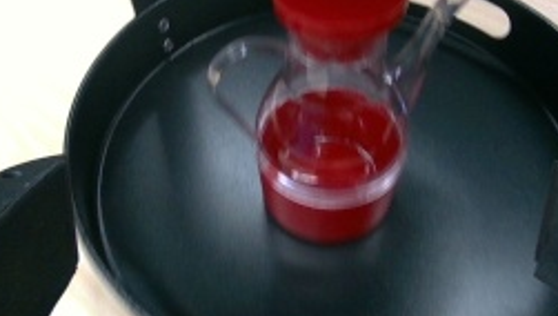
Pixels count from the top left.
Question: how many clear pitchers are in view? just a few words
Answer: Just one

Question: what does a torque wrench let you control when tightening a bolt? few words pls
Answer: How much torque is applied

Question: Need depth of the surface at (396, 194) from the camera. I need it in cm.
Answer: 23.8

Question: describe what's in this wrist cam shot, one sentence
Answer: A clear pitcher with a handle, a spout, a red top and red contents sits on a round black tray, with dark gripper parts at the edges.

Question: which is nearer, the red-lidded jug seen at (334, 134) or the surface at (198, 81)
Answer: red-lidded jug seen at (334, 134)

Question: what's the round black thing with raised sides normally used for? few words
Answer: Carrying or serving items

